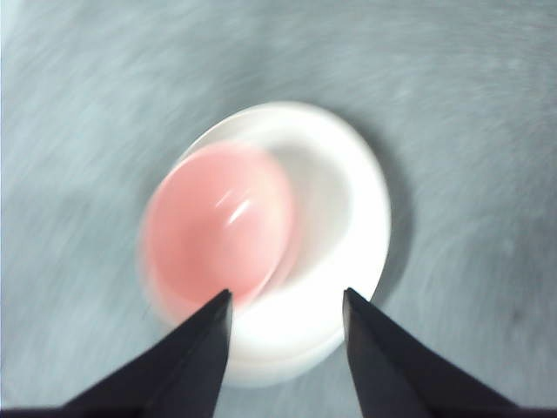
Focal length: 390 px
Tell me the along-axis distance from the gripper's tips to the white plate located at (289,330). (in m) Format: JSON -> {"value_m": 0.119}
